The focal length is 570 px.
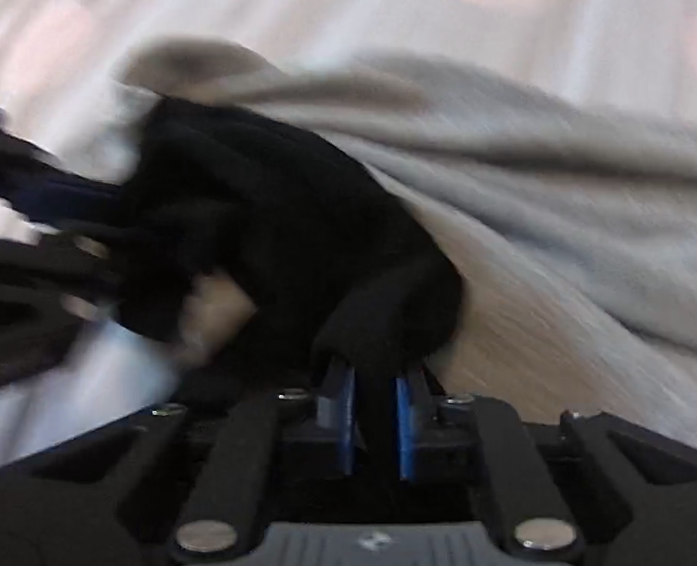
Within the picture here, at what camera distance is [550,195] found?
0.231 meters

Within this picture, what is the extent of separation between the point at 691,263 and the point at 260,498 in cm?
21.9

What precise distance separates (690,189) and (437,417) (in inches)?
8.04

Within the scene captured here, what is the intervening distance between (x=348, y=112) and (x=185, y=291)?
117 mm

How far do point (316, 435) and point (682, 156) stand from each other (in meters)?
0.224

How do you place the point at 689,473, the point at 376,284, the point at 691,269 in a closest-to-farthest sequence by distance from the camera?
the point at 689,473 → the point at 376,284 → the point at 691,269

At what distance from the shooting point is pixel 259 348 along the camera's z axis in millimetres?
160

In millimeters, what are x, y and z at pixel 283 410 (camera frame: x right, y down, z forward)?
(-11, 22, 98)

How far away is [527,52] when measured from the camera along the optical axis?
0.262 metres

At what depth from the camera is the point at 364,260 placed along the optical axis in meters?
0.164

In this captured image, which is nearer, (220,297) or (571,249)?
(220,297)

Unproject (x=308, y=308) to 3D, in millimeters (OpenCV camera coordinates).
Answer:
(-11, 7, 161)

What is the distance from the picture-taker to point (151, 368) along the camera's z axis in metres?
0.216

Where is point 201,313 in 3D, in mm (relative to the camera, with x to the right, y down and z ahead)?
(-43, 9, 166)

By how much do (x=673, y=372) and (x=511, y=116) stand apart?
0.131 m

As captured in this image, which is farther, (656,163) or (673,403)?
(656,163)

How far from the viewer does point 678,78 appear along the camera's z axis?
0.834 ft

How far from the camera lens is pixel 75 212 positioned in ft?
0.532

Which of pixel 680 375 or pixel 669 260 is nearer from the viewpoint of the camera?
pixel 680 375

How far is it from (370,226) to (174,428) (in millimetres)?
95

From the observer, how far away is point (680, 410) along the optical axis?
0.517 ft

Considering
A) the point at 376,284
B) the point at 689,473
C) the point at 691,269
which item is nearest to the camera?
the point at 689,473

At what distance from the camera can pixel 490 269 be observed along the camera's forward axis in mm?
173
